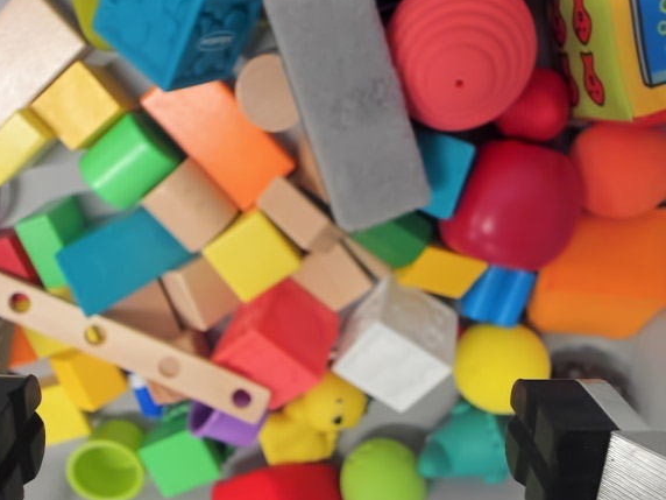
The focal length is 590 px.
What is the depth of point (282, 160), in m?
0.363
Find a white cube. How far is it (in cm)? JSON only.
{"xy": [396, 347], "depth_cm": 35.5}
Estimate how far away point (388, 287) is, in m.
0.376
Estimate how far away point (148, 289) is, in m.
0.393
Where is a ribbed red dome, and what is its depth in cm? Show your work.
Location: (461, 48)
Endpoints: (398, 71), (533, 26)
Apparent size = √((533 − 398)² + (71 − 26)²) = 142 px
Real size ≈ 7.2 cm
Depth = focal length × real size / apparent size = 590 × 7.2 / 142 = 29.9 cm
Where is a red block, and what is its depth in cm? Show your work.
Location: (280, 339)
Endpoints: (249, 378), (316, 299)
Apparent size = √((316 − 249)² + (378 − 299)²) = 104 px
Real size ≈ 6.6 cm
Depth = focal length × real size / apparent size = 590 × 6.6 / 104 = 37.4 cm
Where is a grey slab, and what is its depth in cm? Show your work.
Location: (346, 94)
Endpoints: (298, 110), (397, 80)
Apparent size = √((397 − 298)² + (110 − 80)²) = 103 px
Real size ≈ 5.2 cm
Depth = focal length × real size / apparent size = 590 × 5.2 / 103 = 29.8 cm
